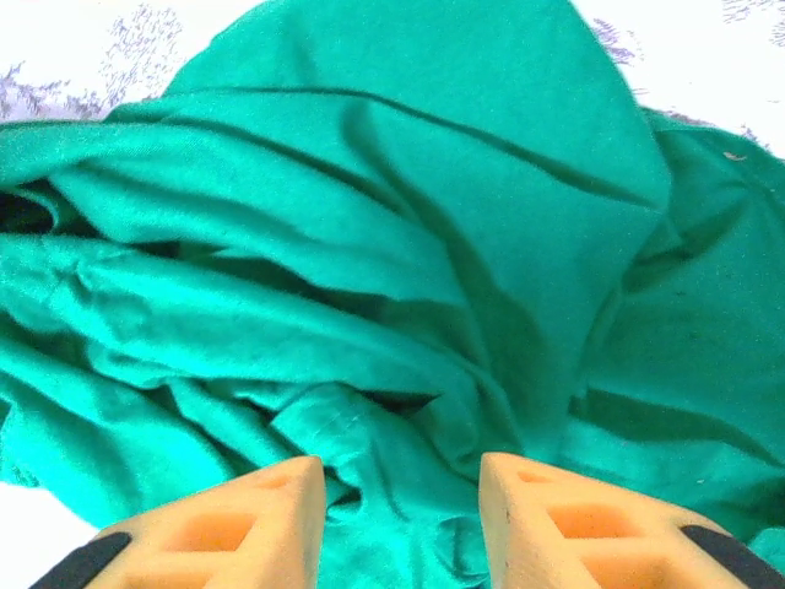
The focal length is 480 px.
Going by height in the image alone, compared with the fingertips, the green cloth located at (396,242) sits higher.
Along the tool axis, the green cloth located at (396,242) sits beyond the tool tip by 9cm.
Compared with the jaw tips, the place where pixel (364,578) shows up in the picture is lower.
